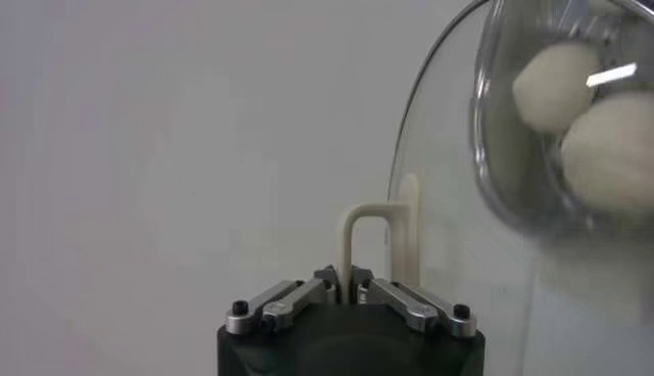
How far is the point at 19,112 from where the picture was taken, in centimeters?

I'd estimate 61.9 cm.

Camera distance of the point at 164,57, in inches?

I'd say 22.3 in.

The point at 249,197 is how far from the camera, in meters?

The point at 249,197 sits about 0.551 m away.

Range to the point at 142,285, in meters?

0.598 m from the camera.

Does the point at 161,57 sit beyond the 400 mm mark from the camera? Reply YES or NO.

YES

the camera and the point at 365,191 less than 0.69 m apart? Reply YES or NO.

YES

